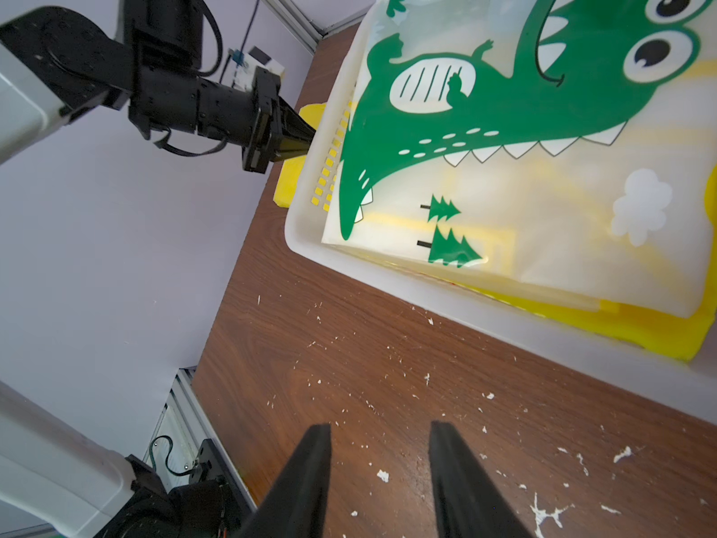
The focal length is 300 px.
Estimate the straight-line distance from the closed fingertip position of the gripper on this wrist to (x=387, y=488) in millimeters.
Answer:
225

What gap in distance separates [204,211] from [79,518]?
18.45 inches

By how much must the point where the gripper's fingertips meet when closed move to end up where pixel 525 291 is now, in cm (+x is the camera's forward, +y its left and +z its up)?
(7.2, -8.7, 4.0)

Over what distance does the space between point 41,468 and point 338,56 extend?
67.9cm

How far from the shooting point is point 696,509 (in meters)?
0.160

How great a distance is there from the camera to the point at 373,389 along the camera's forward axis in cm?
31.2

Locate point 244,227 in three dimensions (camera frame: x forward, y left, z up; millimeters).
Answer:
(677, 255, 86)

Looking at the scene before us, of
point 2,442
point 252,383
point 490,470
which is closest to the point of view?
point 490,470

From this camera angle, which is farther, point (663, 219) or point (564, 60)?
point (564, 60)

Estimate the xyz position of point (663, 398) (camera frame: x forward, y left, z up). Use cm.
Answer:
(10.7, -11.0, -4.3)

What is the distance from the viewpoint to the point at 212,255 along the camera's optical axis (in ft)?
2.132

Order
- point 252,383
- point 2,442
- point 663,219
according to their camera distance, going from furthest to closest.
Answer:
point 252,383, point 2,442, point 663,219

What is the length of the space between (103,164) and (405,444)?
0.617 metres

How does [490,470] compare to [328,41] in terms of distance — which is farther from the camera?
[328,41]

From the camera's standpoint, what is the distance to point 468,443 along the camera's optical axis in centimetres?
24.1

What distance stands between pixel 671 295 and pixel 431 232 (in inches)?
4.57

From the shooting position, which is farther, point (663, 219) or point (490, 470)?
point (490, 470)

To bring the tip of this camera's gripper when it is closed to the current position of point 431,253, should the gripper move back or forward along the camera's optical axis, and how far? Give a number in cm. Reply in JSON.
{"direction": "forward", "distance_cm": 10.4}

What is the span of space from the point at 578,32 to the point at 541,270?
122 millimetres

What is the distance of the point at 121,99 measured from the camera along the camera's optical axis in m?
0.297

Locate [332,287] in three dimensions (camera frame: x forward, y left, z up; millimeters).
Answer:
(395, 33, -22)

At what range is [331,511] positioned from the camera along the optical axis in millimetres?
304

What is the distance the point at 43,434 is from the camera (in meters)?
0.292

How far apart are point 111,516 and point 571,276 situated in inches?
18.76

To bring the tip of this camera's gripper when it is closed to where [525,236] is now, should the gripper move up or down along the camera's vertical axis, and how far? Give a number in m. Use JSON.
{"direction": "up", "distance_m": 0.067}

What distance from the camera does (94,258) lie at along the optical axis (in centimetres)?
53.5

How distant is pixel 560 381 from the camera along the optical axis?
21.3 centimetres
